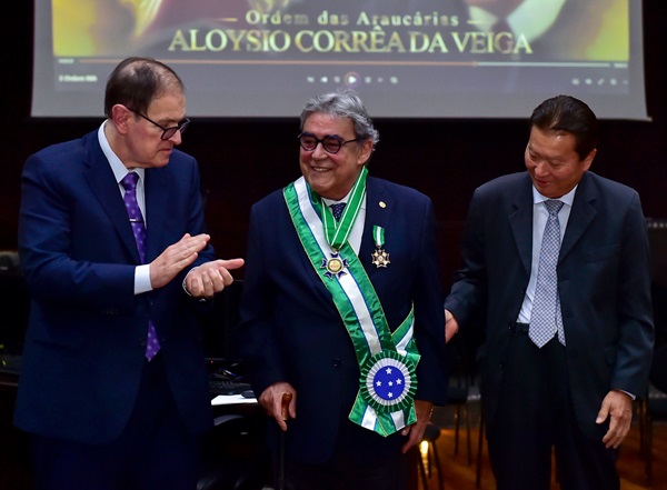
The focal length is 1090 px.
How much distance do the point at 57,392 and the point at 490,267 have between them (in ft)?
4.11

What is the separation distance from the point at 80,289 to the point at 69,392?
29 cm

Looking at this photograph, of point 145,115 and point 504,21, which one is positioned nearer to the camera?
point 145,115

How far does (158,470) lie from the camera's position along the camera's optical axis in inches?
110

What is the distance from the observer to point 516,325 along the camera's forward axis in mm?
3043

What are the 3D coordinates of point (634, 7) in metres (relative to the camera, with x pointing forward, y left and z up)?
(6.15, -1.70, 1.35)

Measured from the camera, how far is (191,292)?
271 centimetres

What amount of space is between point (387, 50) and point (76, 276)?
3.69m

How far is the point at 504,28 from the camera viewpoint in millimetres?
6059

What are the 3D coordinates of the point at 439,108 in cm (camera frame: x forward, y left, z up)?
(610, -60, 77)

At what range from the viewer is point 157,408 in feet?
9.19

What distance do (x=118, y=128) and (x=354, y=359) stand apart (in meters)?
0.86

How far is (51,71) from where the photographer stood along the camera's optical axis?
5902 millimetres

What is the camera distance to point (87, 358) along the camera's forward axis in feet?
9.04

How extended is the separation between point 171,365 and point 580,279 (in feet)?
3.74

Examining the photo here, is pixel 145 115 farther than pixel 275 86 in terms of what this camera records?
No

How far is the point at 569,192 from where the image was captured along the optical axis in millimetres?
3088

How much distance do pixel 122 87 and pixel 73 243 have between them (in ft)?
1.38

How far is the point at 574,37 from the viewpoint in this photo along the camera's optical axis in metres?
6.12

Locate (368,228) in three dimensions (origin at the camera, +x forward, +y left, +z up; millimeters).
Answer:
(2898, -93, 44)

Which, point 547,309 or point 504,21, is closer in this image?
point 547,309
